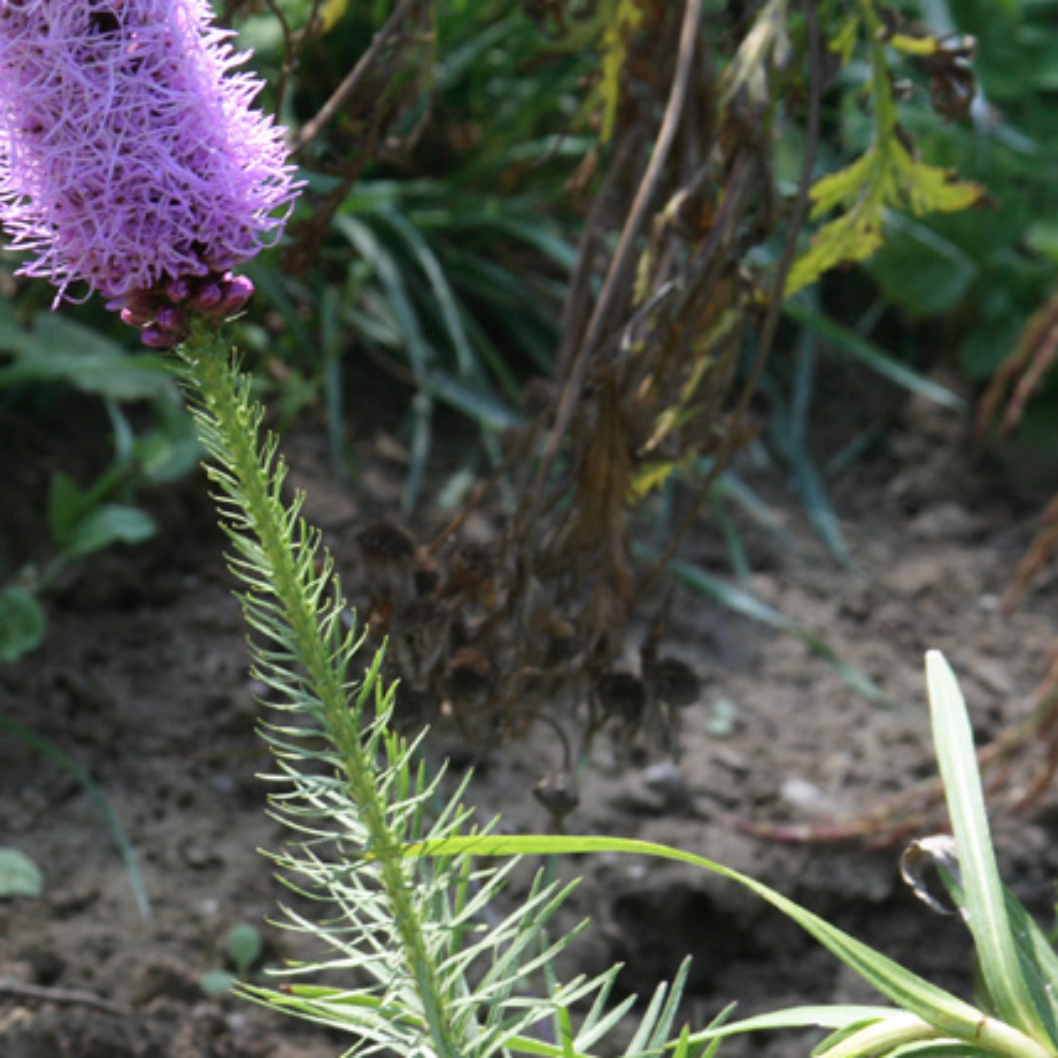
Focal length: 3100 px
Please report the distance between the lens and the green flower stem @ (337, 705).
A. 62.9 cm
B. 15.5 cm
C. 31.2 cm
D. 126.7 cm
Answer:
A.
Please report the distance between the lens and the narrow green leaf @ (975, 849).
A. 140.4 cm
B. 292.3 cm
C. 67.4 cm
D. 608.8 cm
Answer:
C.
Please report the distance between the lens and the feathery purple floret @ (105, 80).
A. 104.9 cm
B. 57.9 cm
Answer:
B.
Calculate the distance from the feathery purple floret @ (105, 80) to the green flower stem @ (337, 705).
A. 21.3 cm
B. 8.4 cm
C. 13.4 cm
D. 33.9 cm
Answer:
C.
